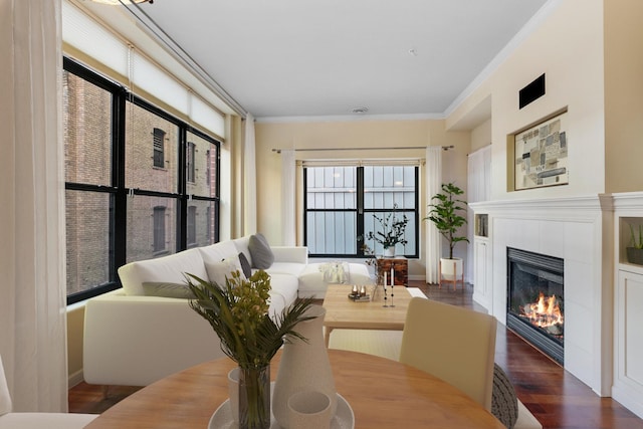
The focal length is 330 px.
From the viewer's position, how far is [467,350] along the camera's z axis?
3.56 ft

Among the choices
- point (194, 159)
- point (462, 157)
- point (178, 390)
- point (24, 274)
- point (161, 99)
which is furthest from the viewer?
point (462, 157)

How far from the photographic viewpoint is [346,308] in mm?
2561

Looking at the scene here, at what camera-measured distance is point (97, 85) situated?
2729 millimetres

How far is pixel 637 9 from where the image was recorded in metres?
2.08

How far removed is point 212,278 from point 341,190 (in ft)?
10.6

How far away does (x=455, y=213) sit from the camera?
529cm

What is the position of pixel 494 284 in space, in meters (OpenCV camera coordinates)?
(1.87, 0.76, 3.56)

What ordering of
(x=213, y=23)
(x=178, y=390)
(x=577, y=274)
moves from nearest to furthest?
(x=178, y=390)
(x=577, y=274)
(x=213, y=23)

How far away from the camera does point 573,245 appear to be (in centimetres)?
232

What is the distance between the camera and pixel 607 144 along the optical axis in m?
2.07

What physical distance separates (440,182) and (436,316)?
439 centimetres

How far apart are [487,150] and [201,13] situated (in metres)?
3.87

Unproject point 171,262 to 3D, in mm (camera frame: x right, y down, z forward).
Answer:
(-1154, 371, 2531)

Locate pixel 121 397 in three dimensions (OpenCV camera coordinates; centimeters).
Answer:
(-124, 114, 204)

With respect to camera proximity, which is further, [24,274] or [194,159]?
[194,159]

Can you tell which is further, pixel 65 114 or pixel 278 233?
pixel 278 233

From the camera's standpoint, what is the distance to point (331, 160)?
554 cm

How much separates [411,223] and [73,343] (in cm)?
472

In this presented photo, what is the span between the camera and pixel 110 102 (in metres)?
2.88

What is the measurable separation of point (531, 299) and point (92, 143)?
4.00m

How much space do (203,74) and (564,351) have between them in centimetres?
427

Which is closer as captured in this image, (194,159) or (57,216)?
(57,216)
